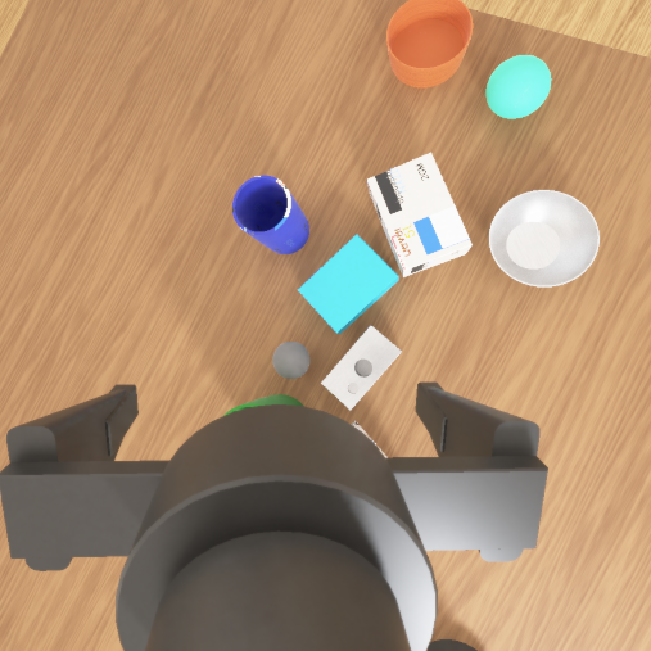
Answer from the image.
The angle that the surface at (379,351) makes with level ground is 0 degrees.
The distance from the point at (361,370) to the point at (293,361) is 76 millimetres.
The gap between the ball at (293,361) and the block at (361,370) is 23 millimetres.
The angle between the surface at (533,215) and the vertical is 44 degrees.
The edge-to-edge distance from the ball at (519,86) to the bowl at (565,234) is 87 millimetres.
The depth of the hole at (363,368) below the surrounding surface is 22 millimetres.
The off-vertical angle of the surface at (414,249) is 90 degrees.
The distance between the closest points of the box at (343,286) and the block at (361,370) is 19 millimetres.
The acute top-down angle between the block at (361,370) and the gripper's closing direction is 48 degrees.
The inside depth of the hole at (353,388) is 5 millimetres.
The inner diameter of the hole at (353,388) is 12 millimetres.
